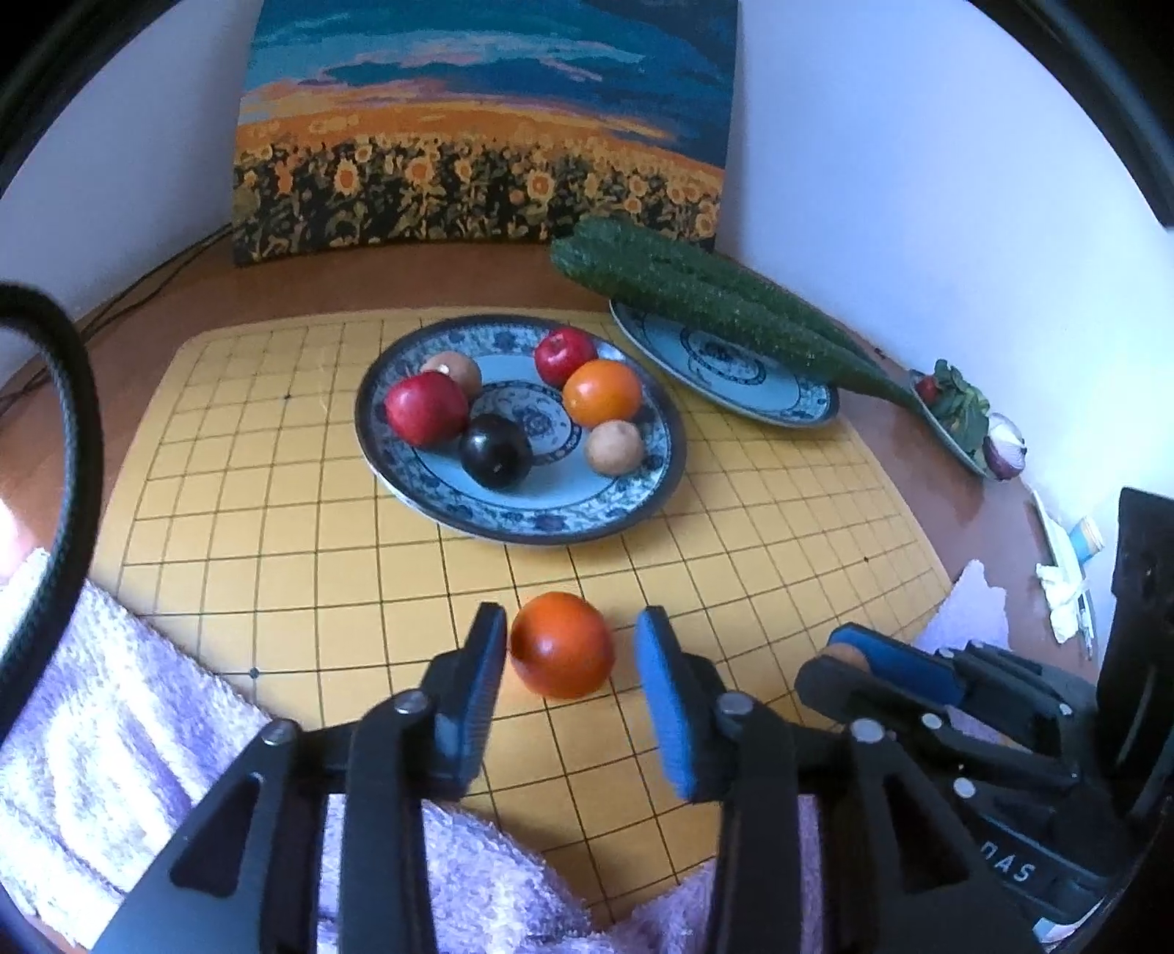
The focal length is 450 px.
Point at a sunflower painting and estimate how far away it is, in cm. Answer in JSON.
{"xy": [484, 126], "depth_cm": 28.2}
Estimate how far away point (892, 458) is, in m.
0.29
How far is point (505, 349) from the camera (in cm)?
23.2
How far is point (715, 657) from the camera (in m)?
0.15
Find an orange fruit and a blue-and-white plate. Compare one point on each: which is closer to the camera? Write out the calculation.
Orange fruit: at (562, 645), depth ≈ 11.8 cm
Blue-and-white plate: at (513, 514), depth ≈ 16.7 cm
Comparison: 11.8 < 16.7
Answer: orange fruit
